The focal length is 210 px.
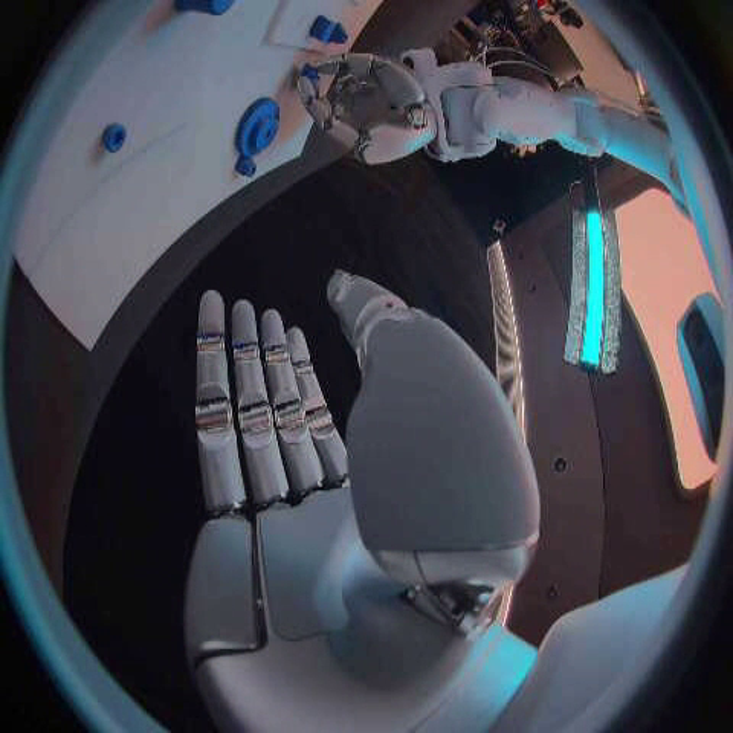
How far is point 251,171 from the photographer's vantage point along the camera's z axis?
0.19 m

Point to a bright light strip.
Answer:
(591,283)

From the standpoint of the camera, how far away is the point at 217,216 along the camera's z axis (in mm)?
225

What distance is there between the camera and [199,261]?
9.33 inches

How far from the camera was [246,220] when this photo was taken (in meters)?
0.30

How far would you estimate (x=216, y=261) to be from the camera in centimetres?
26.2

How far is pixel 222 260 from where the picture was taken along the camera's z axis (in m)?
0.27

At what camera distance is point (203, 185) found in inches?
5.86

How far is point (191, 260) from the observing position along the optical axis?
8.54 inches
